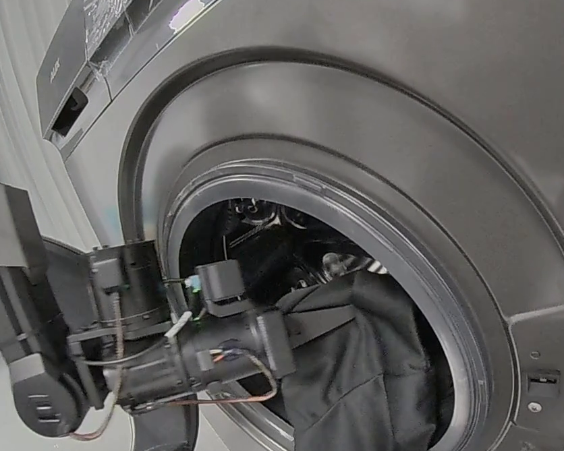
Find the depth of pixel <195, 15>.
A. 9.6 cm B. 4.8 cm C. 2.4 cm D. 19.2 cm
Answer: D. 19.2 cm
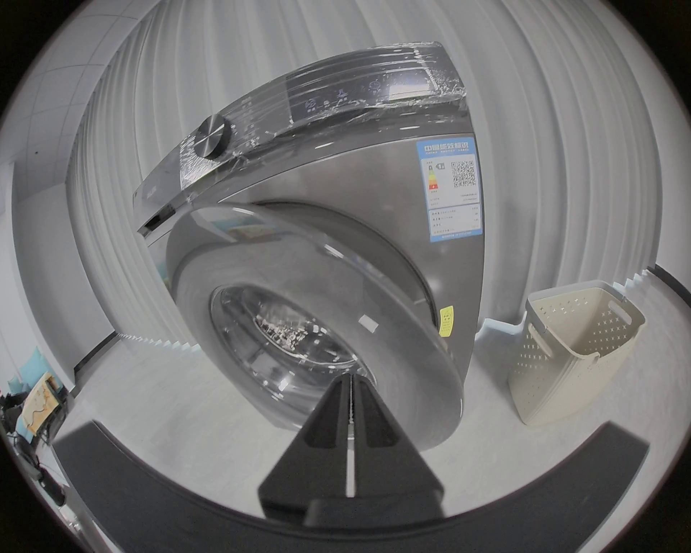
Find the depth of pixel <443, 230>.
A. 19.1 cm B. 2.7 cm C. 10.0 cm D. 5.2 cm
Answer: A. 19.1 cm
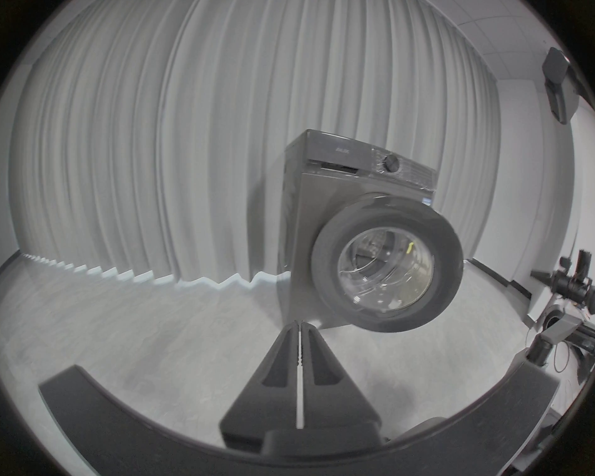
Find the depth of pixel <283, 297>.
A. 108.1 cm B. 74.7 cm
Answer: B. 74.7 cm
